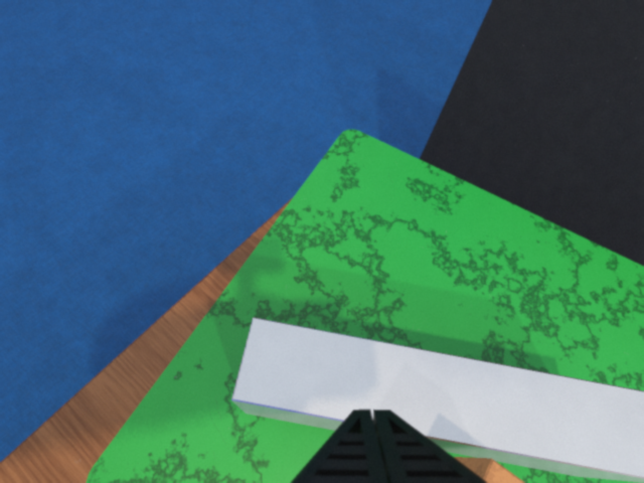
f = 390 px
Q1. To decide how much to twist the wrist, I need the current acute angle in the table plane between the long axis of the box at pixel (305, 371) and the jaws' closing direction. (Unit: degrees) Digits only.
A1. 9

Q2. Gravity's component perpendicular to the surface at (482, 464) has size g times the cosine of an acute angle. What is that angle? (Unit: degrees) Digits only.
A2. 90

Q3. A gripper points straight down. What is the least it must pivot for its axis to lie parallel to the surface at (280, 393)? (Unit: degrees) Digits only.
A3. 90

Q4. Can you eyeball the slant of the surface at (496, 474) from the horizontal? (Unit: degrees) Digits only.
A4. 0

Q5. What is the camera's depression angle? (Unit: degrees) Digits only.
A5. 62

